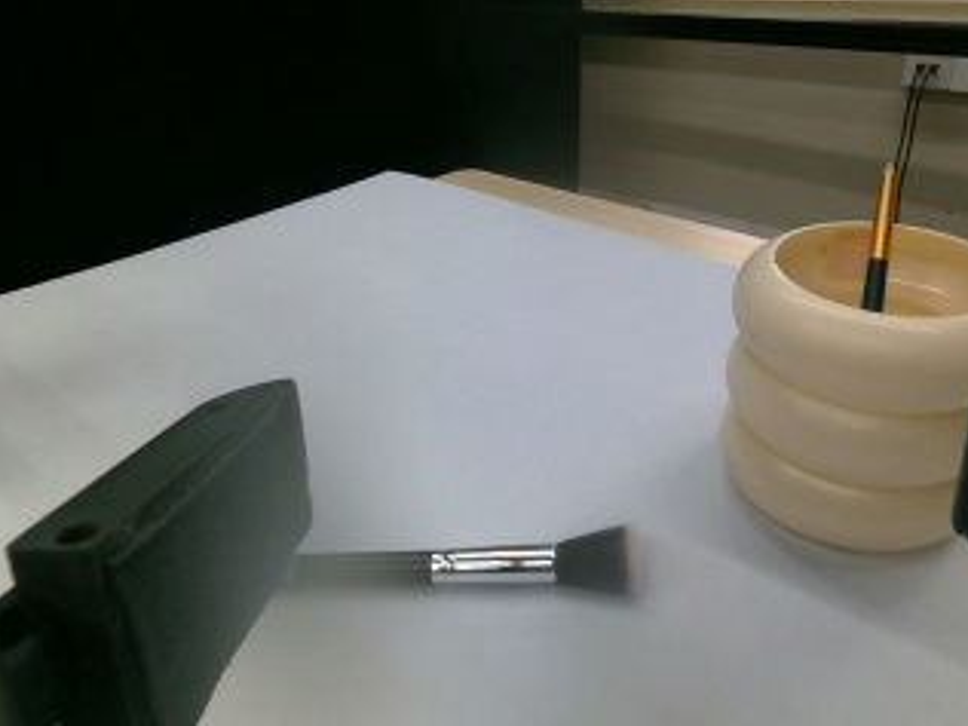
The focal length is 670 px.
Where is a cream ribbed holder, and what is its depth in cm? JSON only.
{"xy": [856, 381], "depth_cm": 20.9}
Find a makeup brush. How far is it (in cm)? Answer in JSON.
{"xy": [580, 562], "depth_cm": 24.0}
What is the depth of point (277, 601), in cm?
24.4
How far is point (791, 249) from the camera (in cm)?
26.1
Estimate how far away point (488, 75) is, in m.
1.254
